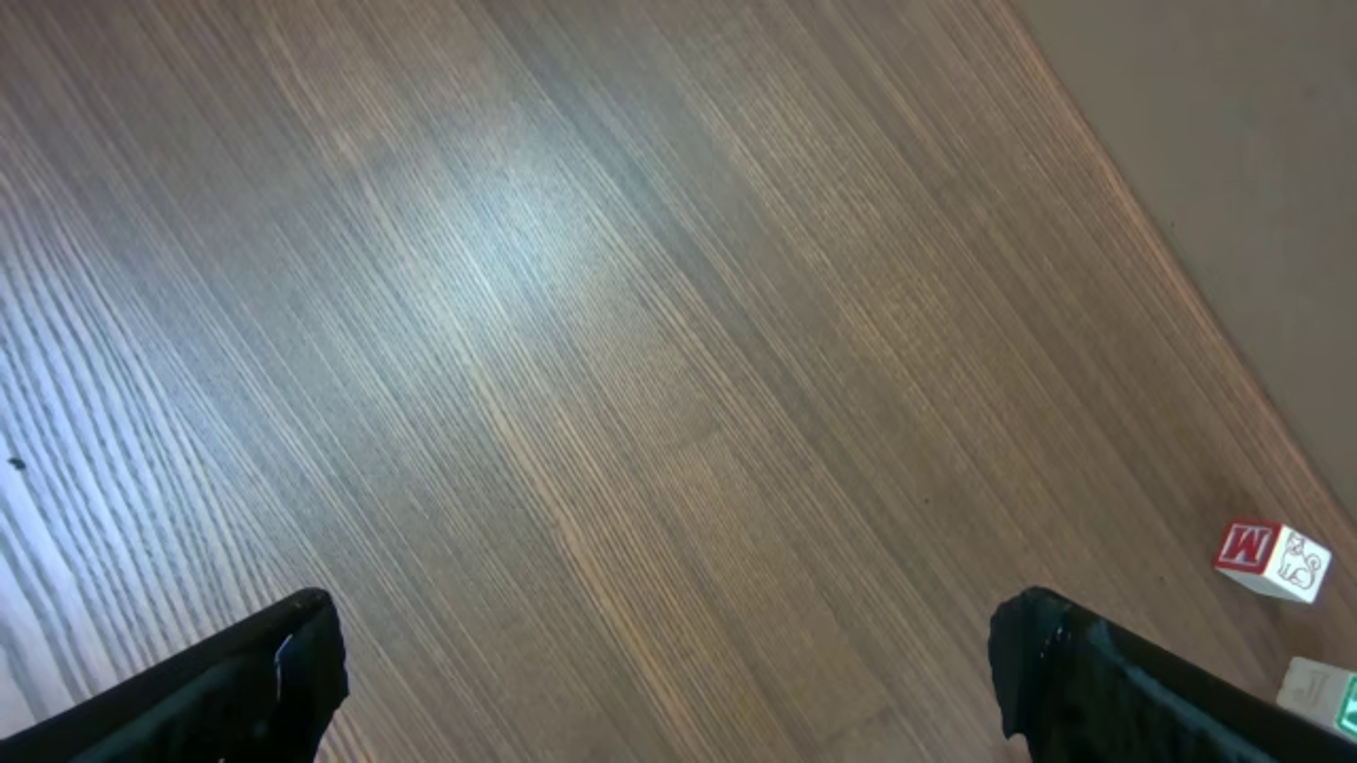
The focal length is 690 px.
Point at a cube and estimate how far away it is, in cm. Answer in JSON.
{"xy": [1269, 558], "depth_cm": 34.8}
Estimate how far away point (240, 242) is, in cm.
33.8
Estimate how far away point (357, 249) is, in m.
0.344
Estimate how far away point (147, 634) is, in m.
0.311
